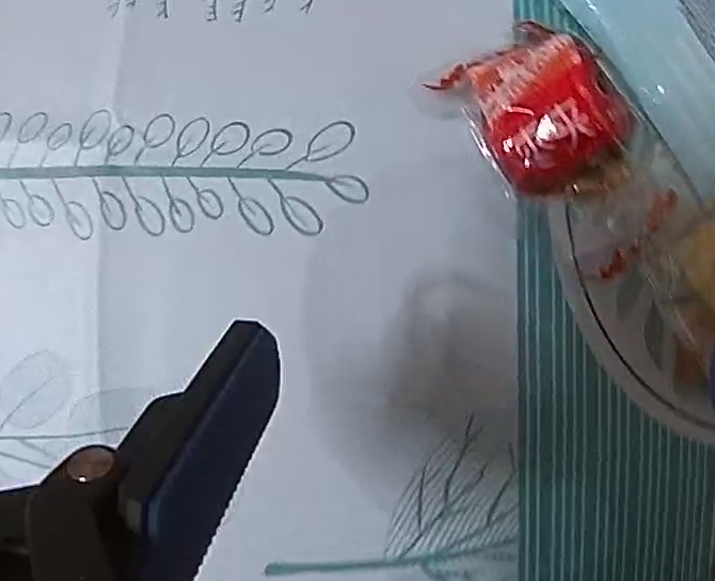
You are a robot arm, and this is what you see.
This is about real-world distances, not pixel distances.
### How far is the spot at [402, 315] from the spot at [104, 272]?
96 millimeters.

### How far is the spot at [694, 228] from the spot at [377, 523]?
140 millimeters.

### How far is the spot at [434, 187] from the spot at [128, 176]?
98 millimeters.

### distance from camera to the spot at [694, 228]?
189 millimeters.

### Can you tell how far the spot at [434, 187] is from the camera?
205 millimeters.

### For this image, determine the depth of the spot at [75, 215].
197 millimeters.

